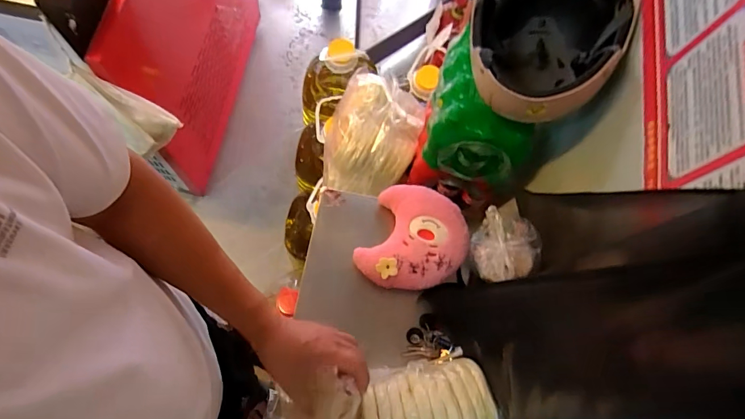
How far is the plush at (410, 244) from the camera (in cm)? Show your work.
Endpoints: (353, 251), (468, 251)
Physical span ~ 18.9 cm
Span in the image = 468 - 353 = 115 px
Focal length ~ 410 px
Distance = focal length * physical span / span in the image = 410 * 18.9 / 115 = 67.4 cm
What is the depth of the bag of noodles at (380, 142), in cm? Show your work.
Endpoints: (371, 72), (371, 196)
Physical span ~ 28.4 cm
Span in the image = 196 - 72 = 124 px
Distance = focal length * physical span / span in the image = 410 * 28.4 / 124 = 93.9 cm
